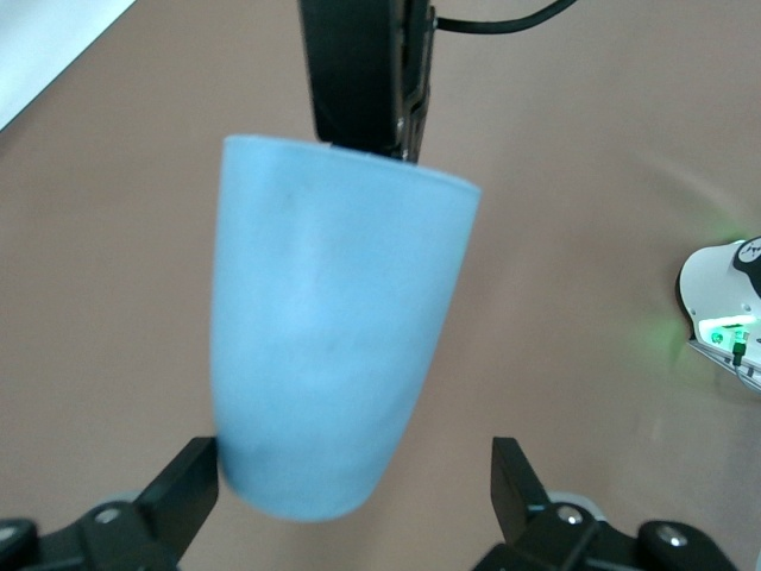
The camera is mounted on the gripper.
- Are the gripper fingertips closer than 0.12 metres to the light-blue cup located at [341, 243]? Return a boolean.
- true
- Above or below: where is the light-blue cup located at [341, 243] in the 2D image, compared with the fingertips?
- above
